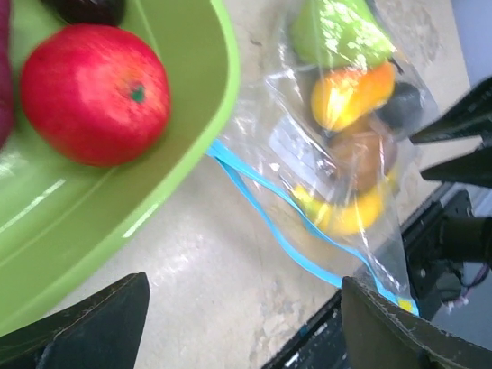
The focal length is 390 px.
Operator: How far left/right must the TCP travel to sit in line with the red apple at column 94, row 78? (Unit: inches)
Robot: Left 2.9 inches
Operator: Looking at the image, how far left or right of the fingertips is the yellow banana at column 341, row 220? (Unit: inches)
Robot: Right 3.3 inches
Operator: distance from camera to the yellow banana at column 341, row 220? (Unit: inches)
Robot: Approximately 15.2 inches
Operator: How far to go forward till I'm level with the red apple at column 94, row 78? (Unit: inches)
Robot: Approximately 3.7 inches
